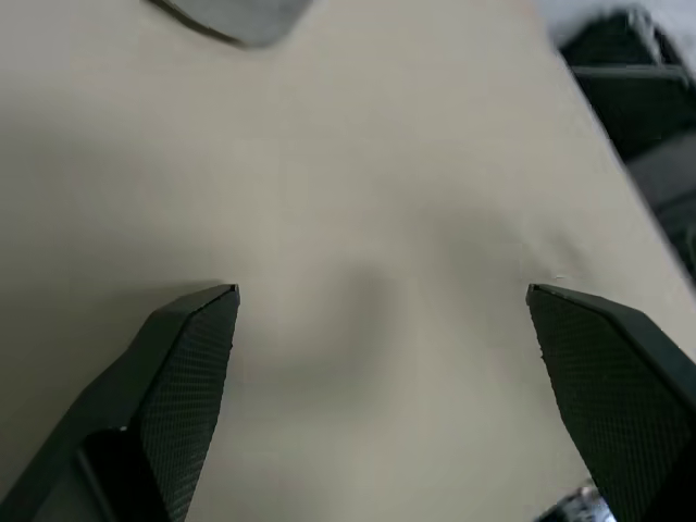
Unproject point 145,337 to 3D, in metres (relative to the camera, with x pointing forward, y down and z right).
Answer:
(0.068, 0.012, -0.032)

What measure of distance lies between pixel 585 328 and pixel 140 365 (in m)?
0.076

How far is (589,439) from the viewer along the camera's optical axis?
78 mm

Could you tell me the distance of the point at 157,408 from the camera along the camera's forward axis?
0.060 m

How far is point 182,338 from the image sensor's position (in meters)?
0.068

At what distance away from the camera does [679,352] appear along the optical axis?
0.066m

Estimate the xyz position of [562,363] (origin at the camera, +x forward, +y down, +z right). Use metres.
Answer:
(0.089, 0.021, 0.045)

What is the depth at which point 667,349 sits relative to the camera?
66 millimetres

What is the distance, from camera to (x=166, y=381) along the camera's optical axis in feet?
0.204

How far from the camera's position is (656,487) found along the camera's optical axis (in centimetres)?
6.2

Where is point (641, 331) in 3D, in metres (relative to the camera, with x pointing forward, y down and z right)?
(0.069, 0.011, 0.048)

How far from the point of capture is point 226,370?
0.093 meters

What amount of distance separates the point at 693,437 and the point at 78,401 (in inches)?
3.24

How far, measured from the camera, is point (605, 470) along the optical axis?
0.073 metres
